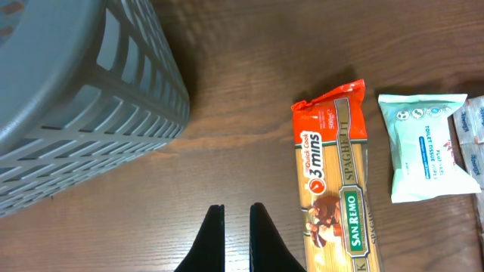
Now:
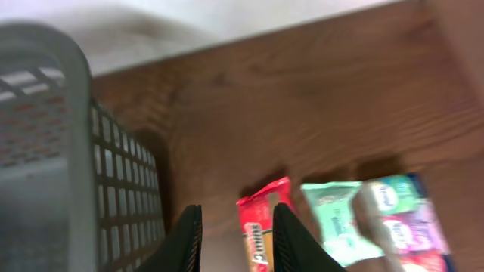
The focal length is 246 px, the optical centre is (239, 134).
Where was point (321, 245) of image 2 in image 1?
[393, 173]
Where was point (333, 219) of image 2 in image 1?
[420, 139]
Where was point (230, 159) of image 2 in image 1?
[285, 56]
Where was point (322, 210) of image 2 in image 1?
[406, 127]
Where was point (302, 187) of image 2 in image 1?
[380, 99]
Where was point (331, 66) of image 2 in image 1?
out of view
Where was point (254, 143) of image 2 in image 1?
[319, 40]
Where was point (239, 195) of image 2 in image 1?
[293, 101]
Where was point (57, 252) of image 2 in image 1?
hidden
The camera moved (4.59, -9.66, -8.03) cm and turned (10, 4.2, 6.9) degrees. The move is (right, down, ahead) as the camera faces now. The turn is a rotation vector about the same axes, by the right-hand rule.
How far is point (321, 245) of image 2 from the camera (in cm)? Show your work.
Match in image 1: (393, 173)
Lens distortion: small
With the camera's turn undone = (393, 173) rotated by (-10, -4.2, -6.9) degrees = (380, 198)
Shift in x = 380 - 321 = 59 px
Pixels from centre = 380 - 239 = 141 px
Depth = (focal length * move right - pixels from centre * move ahead) / shift = (246 * 4.59 - 141 * (-8.03)) / 59 = (1129.14 - (-1132.23)) / 59 = 2261.37 / 59 = 38.3 cm
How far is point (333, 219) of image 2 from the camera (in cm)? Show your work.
Match in image 1: (420, 139)
Lens distortion: small
With the camera's turn undone = (420, 139) rotated by (-10, -4.2, -6.9) degrees = (397, 161)
Shift in x = 397 - 333 = 64 px
Pixels from centre = 397 - 239 = 158 px
Depth = (focal length * move right - pixels from centre * move ahead) / shift = (246 * 4.59 - 158 * (-8.03)) / 64 = (1129.14 - (-1268.74)) / 64 = 2397.88 / 64 = 37.5 cm
